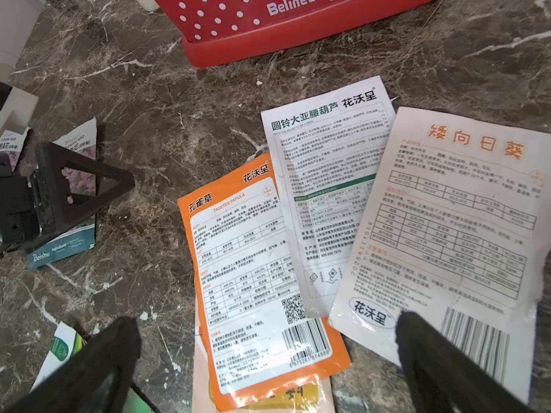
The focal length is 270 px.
Q: Checking: how far is the orange-backed packet at (x=258, y=268) from my camera right now in centimetres?
A: Roughly 22.2 cm.
Q: How far does the TCP still need to travel forward to reach the level of the pale packet at (x=457, y=228) in centimetres?
A: Roughly 8.7 cm.
Q: Does the direction the gripper faces take it within 2.9 cm of the white-backed packet at (x=327, y=195)?
A: No.
Q: gripper has to go right for the pale packet at (x=457, y=228)?
A: Yes.
Q: Along the approach vector, what's the offset from the TCP to the white-backed packet at (x=327, y=195) in centimetres?
A: Roughly 13.2 cm.
